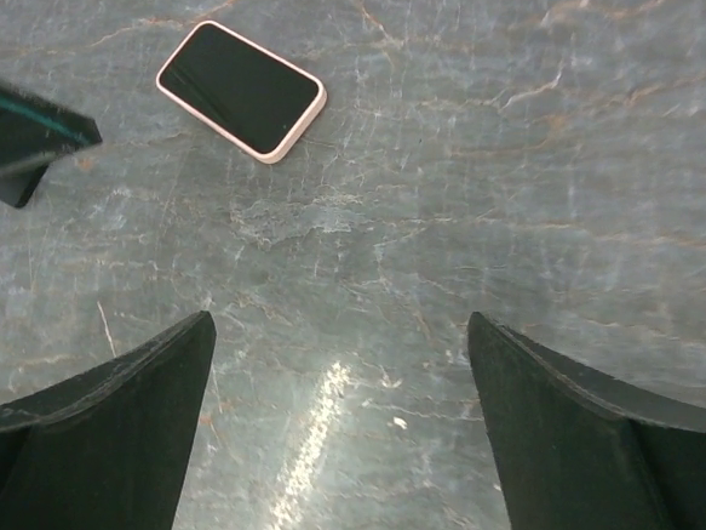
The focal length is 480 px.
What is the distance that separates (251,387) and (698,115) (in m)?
0.327

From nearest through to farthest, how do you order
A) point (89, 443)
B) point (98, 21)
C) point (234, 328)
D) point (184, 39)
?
point (89, 443) → point (234, 328) → point (184, 39) → point (98, 21)

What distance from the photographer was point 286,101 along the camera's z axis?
35.6 centimetres

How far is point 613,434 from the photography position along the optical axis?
7.1 cm

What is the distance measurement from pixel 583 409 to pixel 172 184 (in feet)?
1.201

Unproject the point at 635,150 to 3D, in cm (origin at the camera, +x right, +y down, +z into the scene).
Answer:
(17.2, -6.9, 28.8)

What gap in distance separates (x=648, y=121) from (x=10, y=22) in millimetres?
622

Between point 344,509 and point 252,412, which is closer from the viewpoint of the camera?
point 344,509

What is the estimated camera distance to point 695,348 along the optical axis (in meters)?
0.254

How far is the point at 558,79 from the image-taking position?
0.313 metres

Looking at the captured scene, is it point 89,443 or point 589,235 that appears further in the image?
point 589,235

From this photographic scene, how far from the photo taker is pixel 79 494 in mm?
75

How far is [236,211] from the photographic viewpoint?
35.8 cm

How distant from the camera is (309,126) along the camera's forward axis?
1.178ft

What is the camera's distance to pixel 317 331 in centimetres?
31.6

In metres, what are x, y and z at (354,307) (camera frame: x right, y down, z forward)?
(0.001, 0.028, 0.313)

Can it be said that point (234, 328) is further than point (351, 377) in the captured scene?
Yes

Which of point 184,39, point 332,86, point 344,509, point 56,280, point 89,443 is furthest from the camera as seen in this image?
point 184,39

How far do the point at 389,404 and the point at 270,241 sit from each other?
5.54 inches

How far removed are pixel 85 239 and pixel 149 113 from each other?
122 millimetres

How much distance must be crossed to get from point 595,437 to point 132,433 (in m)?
0.085

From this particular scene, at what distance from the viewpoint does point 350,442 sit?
0.959 feet

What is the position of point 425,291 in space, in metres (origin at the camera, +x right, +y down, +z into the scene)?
(0.046, 0.017, 0.303)
